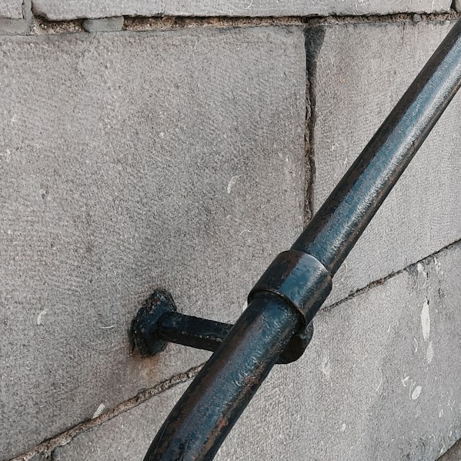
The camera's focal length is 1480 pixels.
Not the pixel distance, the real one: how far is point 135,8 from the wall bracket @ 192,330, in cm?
Roughly 23.3 centimetres
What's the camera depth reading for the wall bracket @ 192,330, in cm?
Roughly 107.4 centimetres
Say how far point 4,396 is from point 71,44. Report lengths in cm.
Roughly 24.2 centimetres
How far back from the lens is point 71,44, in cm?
Roughly 100.2 centimetres
